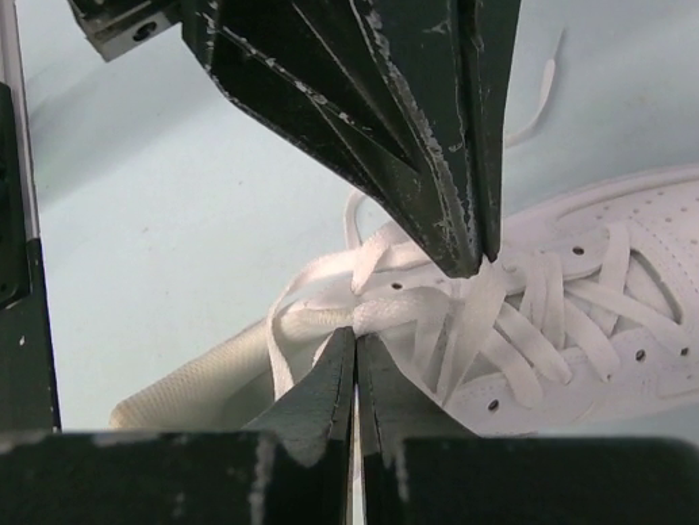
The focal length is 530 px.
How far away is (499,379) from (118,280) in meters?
0.289

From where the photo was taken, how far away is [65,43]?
17.49 inches

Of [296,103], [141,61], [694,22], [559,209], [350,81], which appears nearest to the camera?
[350,81]

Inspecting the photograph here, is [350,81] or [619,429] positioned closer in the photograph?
[350,81]

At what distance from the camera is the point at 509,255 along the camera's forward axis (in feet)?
0.596

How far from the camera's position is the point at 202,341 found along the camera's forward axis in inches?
12.62

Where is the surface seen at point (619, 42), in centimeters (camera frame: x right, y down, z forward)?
(13.5, -10.9, 26.1)

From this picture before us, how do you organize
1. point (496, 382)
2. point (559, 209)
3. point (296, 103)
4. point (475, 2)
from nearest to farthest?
point (475, 2) < point (296, 103) < point (496, 382) < point (559, 209)

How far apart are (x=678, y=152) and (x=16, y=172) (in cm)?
45.4

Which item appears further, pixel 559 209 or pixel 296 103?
pixel 559 209

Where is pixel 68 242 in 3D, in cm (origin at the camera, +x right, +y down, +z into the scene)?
(-20.5, -1.4, 38.9)

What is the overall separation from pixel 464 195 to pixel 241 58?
6.1 cm

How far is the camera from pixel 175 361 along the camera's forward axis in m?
0.326

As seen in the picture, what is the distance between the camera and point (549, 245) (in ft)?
0.608

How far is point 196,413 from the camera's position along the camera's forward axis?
215mm

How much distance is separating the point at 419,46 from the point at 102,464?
0.245 feet

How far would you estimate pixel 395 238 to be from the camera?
0.564 feet

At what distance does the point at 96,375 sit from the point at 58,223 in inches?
4.90

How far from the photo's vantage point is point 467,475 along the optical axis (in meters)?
0.032

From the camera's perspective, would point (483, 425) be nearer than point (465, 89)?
No

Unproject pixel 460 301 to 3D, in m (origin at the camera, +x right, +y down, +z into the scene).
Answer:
(0.034, 0.012, 0.160)

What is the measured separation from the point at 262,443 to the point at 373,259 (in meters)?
0.136

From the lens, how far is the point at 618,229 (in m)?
0.177
